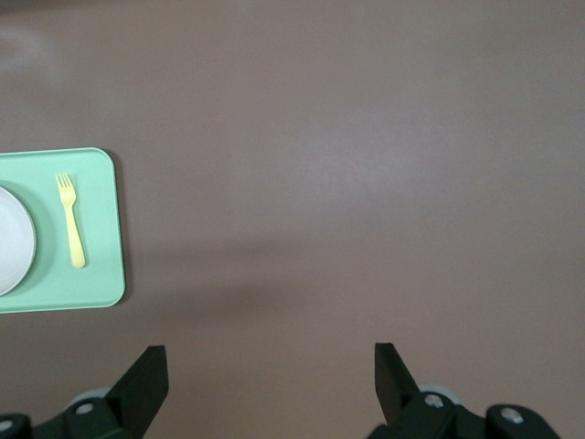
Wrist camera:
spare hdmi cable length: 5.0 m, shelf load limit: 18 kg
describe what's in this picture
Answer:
A green tray holding a white plate and a yellow fork sits on a brownish surface, with two black gripper fingers at the bottom.
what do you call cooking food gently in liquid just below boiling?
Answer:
Simmering
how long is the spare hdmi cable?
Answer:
The spare HDMI cable is 5.0 m long.
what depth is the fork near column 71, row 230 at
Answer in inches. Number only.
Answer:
23
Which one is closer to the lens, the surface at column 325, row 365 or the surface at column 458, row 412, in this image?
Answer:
surface at column 458, row 412
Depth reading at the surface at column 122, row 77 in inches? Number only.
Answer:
23
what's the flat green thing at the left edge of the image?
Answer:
A tray
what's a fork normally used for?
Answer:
It's used to pick up and eat food.
